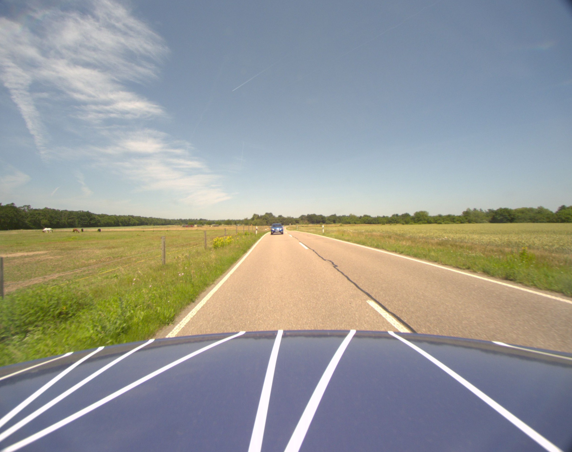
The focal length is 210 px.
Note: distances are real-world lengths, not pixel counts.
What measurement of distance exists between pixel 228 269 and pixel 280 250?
16.7ft

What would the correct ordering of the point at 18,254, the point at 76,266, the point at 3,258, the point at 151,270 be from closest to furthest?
the point at 151,270 < the point at 76,266 < the point at 3,258 < the point at 18,254

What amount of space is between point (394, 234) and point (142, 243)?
2735 cm

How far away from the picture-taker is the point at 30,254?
17050mm

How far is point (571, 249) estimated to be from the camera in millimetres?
10552

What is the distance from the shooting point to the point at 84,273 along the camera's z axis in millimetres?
9769

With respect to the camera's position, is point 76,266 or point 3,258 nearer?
point 76,266

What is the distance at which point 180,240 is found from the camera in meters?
25.5

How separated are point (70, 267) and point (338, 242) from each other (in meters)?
16.8

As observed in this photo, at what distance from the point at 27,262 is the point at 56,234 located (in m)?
54.2

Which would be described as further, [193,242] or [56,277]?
[193,242]

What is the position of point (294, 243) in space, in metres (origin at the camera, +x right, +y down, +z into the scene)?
(0.72, 1.34, 16.63)

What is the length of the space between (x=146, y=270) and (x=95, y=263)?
5905 millimetres

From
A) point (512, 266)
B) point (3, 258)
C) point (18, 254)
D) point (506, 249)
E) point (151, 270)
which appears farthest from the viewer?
point (18, 254)

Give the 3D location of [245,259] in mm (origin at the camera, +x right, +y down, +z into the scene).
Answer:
(-1930, 1568, 10171)

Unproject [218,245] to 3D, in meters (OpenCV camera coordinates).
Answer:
(-4.29, 1.26, 13.56)

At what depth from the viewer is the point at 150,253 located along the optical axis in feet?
51.0

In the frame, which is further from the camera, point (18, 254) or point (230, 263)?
point (18, 254)

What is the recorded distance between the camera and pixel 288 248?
44.5 feet

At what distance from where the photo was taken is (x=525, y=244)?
1170 cm

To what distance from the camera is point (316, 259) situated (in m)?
9.39

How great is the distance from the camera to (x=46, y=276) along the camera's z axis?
956 cm

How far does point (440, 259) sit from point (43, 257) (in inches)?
941
